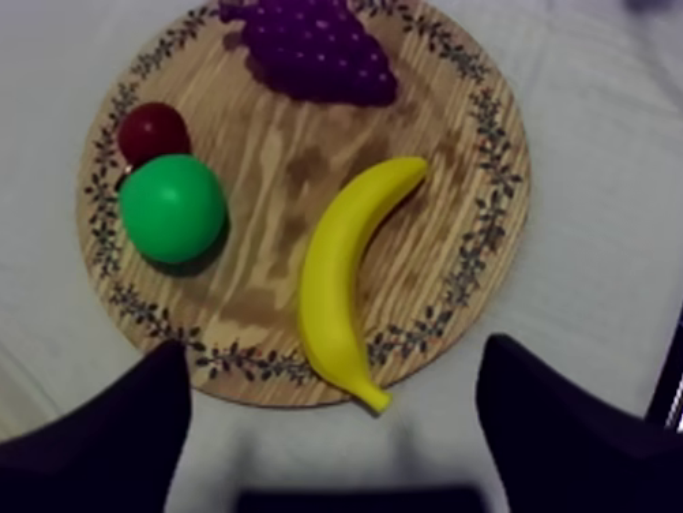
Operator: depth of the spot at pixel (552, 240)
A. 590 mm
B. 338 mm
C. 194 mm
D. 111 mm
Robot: B
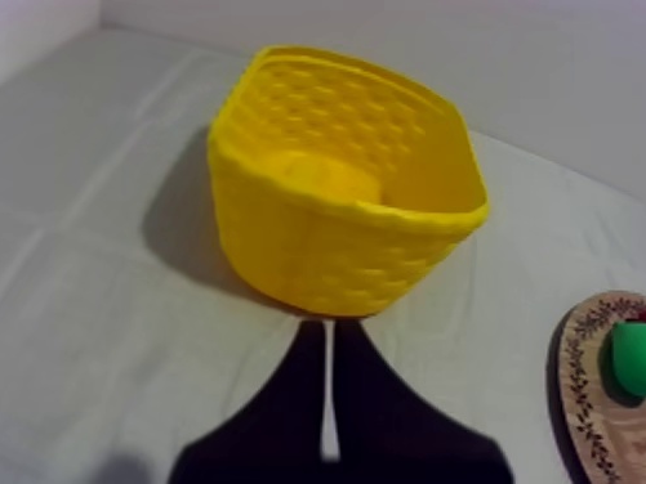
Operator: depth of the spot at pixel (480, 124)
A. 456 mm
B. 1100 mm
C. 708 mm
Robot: C
